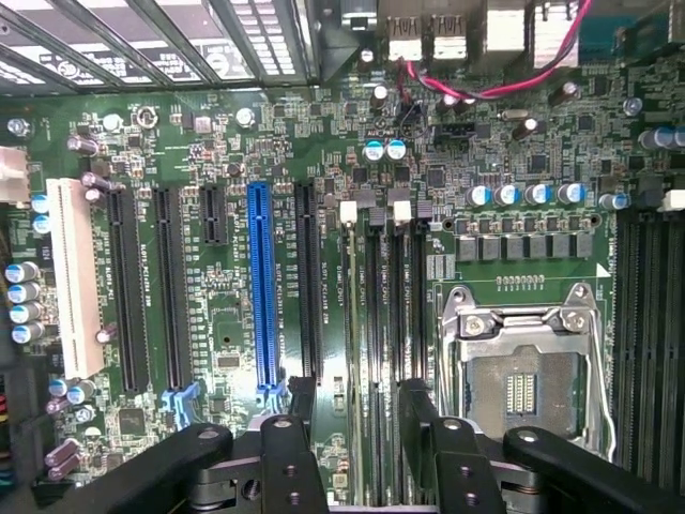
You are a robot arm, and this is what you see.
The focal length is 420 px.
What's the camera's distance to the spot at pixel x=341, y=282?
It's roughly 0.192 metres from the lens.
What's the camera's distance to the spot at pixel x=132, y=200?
It's roughly 0.187 metres from the lens.
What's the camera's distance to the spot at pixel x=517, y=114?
It's roughly 0.183 metres from the lens.
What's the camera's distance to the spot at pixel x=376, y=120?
It's roughly 0.186 metres from the lens.
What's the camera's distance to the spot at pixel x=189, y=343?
It's roughly 0.195 metres from the lens.
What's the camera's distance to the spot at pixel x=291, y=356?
It's roughly 0.195 metres from the lens.
